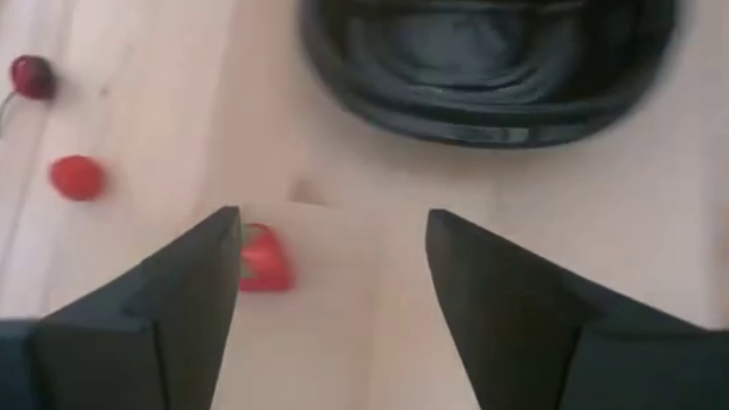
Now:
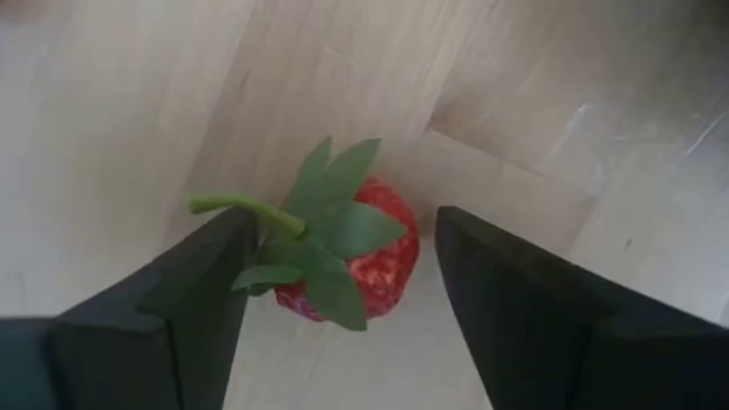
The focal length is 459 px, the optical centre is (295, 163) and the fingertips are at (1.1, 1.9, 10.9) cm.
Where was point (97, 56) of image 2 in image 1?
[148, 208]
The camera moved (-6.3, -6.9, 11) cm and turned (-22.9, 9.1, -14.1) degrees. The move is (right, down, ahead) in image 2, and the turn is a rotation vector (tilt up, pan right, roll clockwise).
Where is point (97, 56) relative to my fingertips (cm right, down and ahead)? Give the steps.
Same point in image 1: (148, 208)
Lens distortion: small
Corrected for the turn = (148, 208) rotated by (22.9, -9.1, 14.1) degrees = (67, -35)
Shift in y = -35 - 56 = -91 px
Pixels from centre = -35 - 163 = -198 px
Depth = (focal length · move down - pixels from centre · move ahead) / shift = (459 · (-6.9) - (-198) · 11) / (-91) = (-3167.1 - (-2178)) / (-91) = -989.1 / (-91) = 10.9 cm
Right of the camera = (x - centre x) · depth / focal length = (97 - 295) · 10.9 / 459 = -4.7 cm
Down from the camera = (y - centre y) · depth / focal length = (56 - 163) · 10.9 / 459 = -2.5 cm
Offset = (right, down, depth) - fingertips = (-4.7, -2.5, 10.9) - (1.1, 1.9, 10.9) = (-5.8, -4.4, 0.0) cm
Between the fingers? no
